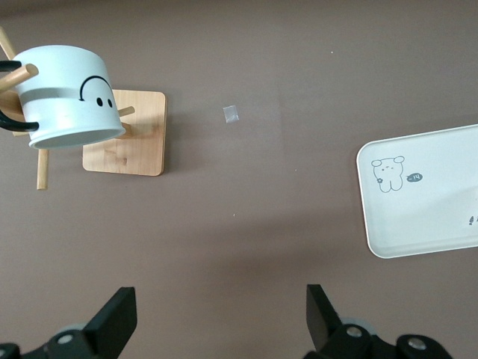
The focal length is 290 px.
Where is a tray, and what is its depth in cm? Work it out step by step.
Pixel: (419, 179)
Edge pixels: (416, 135), (431, 251)
Apparent size = √((431 − 416)² + (251 − 135)²) = 117 px
Actual size ≈ 21.8 cm
Depth = focal length × actual size / apparent size = 290 × 21.8 / 117 = 54.0 cm
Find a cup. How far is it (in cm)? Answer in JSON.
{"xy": [69, 106], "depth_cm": 27.6}
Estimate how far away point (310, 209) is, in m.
0.549
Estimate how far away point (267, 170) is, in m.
0.551
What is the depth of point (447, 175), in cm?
52.5
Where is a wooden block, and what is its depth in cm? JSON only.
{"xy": [138, 155], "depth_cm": 56.1}
